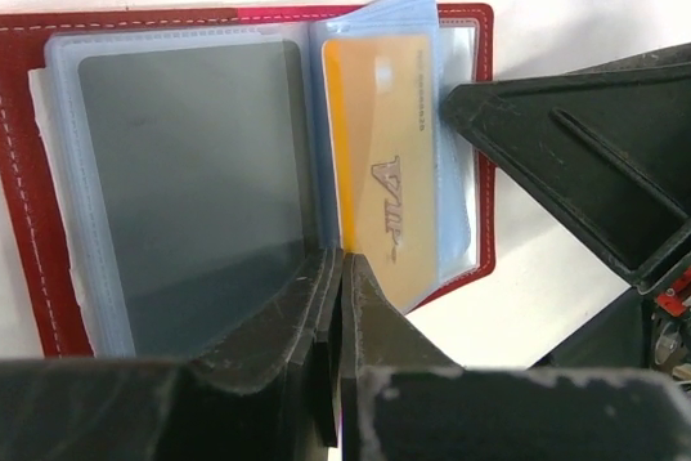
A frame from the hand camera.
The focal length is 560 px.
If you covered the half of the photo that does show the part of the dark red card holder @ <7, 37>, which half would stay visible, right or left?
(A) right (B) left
(A)
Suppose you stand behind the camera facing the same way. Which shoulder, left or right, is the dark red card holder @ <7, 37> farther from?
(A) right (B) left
(A)
